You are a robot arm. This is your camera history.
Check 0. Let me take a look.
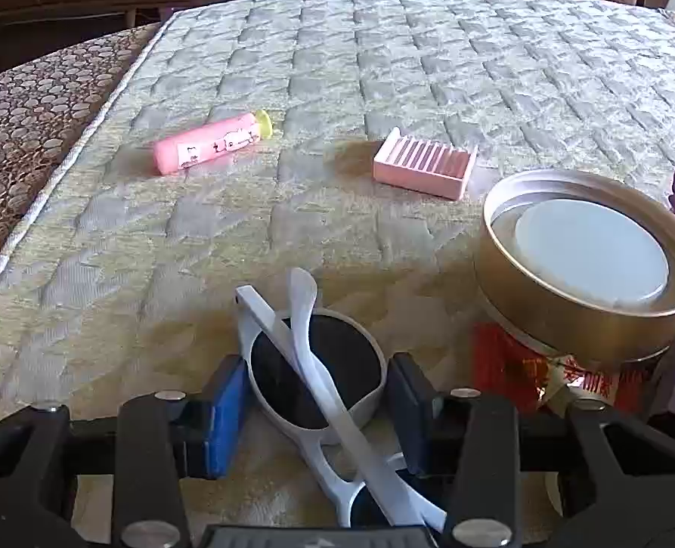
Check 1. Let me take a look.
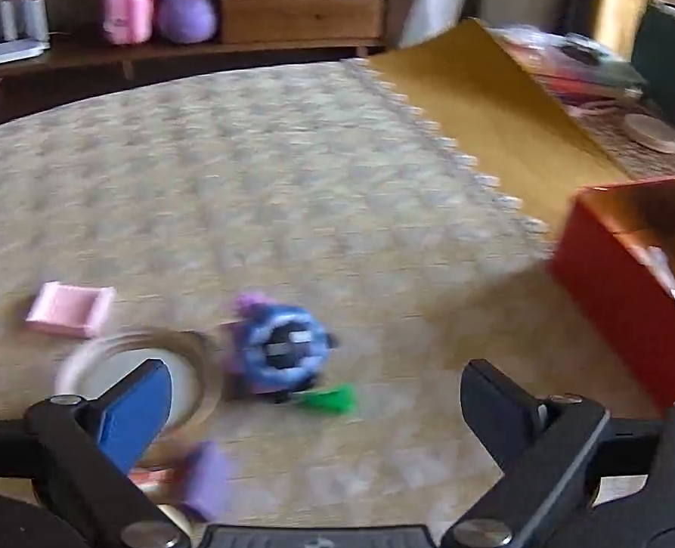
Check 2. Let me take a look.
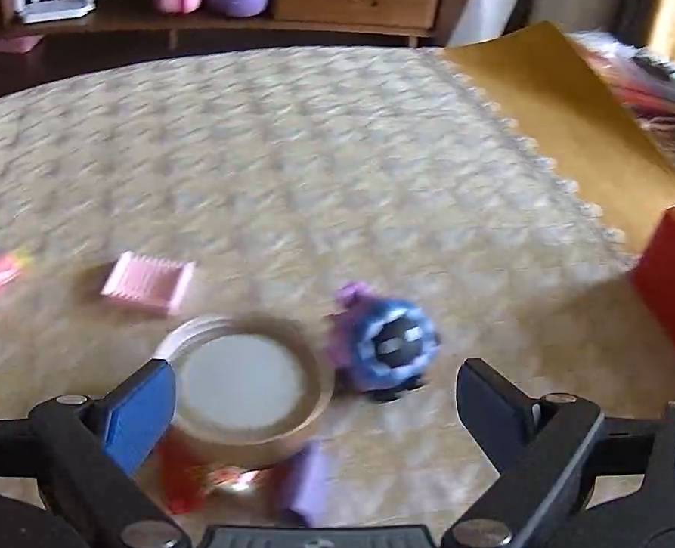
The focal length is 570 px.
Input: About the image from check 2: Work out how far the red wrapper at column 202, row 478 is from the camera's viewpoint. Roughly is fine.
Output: 22 cm
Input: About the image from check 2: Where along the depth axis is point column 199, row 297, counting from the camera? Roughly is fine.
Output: 32 cm
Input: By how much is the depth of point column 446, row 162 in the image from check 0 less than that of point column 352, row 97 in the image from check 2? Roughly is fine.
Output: 28 cm
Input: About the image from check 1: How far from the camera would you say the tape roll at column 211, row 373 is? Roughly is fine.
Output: 26 cm
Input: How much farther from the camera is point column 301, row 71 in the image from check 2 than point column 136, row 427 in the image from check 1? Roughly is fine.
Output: 45 cm
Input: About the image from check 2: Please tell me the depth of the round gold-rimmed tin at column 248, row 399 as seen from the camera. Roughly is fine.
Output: 23 cm
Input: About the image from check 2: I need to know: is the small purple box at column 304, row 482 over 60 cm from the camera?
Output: nope
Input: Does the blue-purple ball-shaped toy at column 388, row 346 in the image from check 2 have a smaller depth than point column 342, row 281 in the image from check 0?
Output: nope
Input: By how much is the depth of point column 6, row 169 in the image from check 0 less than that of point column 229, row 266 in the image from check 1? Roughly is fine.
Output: 11 cm
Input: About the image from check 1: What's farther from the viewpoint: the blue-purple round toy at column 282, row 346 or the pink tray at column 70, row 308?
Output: the pink tray
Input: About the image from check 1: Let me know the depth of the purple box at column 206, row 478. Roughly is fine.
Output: 24 cm
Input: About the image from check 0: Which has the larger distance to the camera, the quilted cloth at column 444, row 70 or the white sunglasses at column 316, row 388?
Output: the quilted cloth
